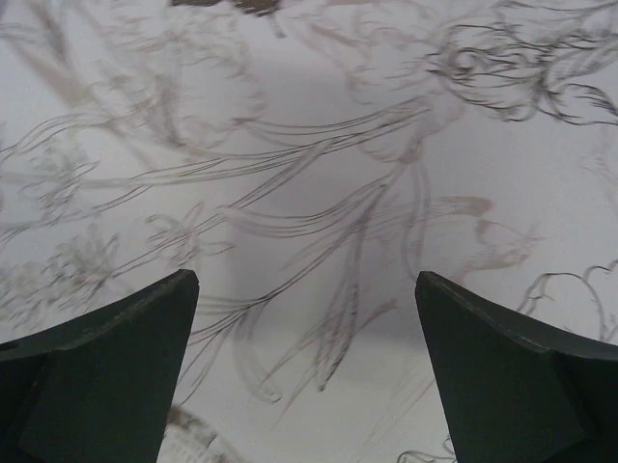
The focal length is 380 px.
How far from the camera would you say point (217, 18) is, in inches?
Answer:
About 7.6 in
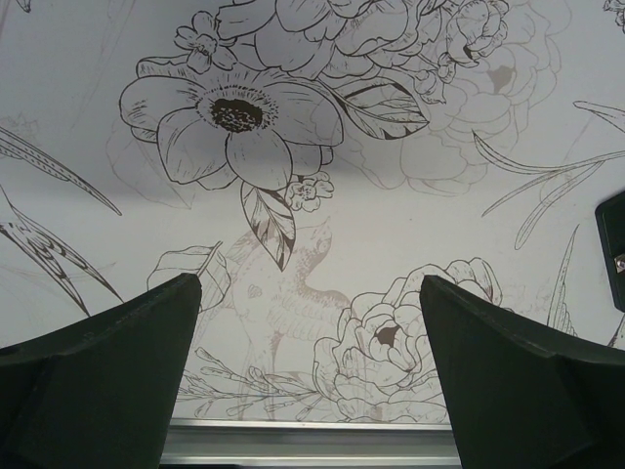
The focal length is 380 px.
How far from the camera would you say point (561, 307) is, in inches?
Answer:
About 9.8 in
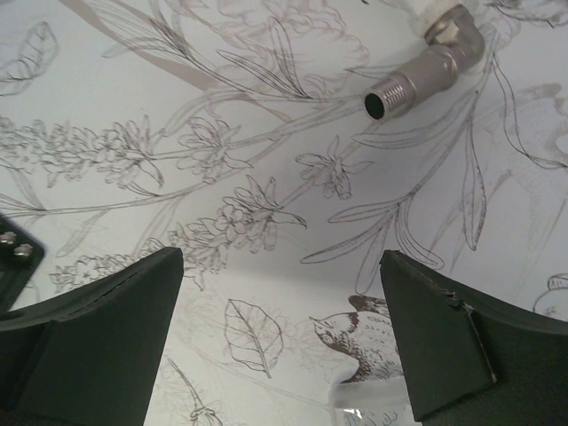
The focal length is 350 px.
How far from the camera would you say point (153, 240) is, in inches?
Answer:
About 8.7 in
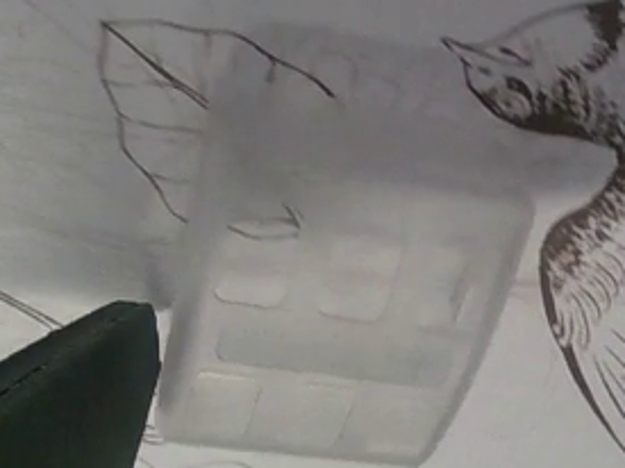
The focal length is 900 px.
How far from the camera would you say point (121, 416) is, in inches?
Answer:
About 5.3 in
